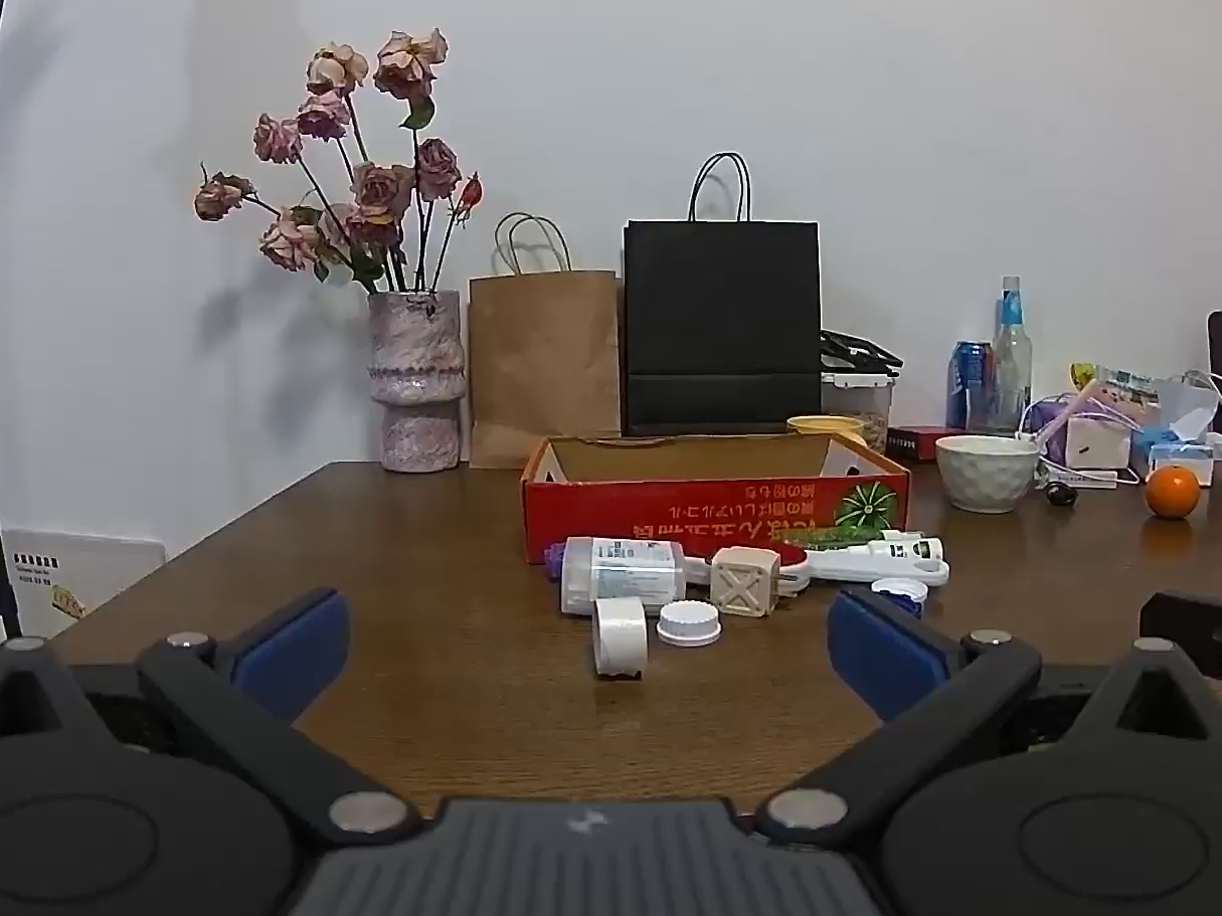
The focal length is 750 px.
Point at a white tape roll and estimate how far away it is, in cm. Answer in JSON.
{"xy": [620, 619], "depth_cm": 40.7}
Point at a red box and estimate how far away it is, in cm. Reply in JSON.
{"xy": [703, 493], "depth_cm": 60.4}
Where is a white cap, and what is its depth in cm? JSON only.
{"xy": [686, 619], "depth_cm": 46.3}
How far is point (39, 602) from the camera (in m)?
1.141
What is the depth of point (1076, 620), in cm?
43.7
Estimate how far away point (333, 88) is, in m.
0.813
